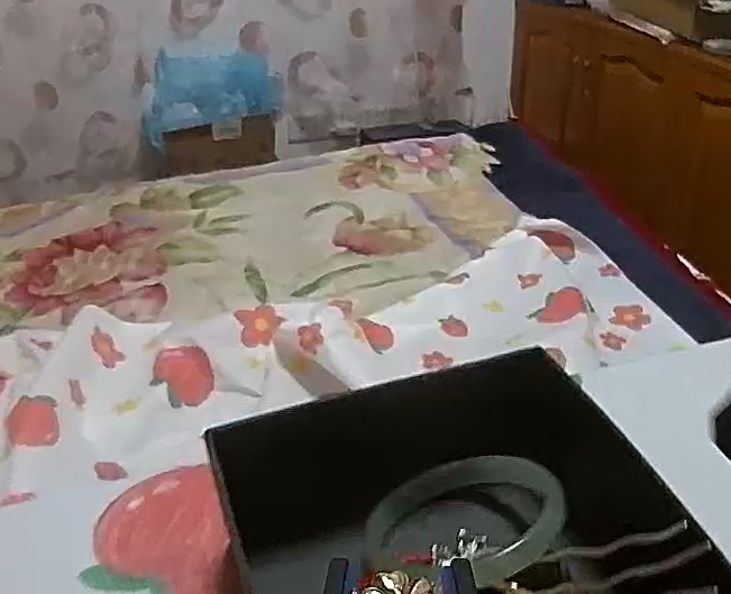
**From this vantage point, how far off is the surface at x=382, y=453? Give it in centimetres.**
24.4 centimetres

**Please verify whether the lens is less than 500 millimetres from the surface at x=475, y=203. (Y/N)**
N

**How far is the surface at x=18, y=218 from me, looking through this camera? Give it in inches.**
46.3 inches

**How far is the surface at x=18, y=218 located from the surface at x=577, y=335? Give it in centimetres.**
100.5 centimetres

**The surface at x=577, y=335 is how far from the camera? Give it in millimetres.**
720 millimetres

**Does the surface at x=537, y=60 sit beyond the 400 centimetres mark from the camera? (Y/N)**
N

